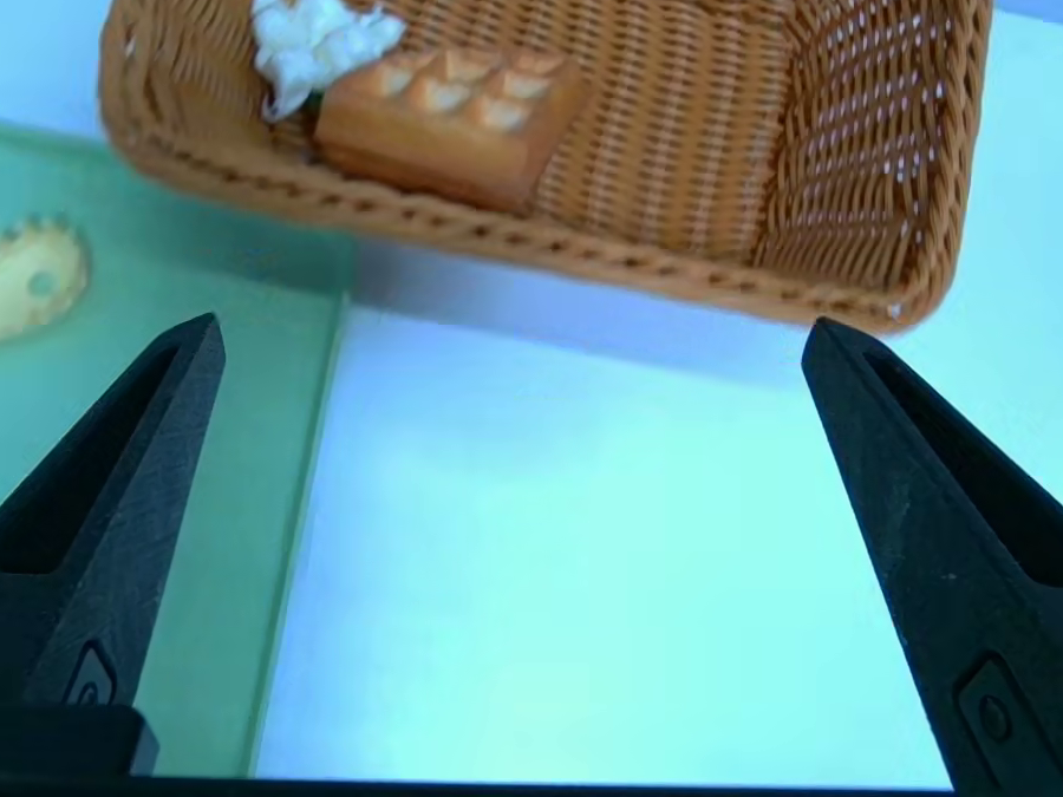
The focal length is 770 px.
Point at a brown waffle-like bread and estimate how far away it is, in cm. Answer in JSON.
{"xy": [450, 124], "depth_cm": 27.6}
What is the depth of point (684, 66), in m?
0.346
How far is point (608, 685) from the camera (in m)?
0.319
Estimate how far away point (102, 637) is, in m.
0.076
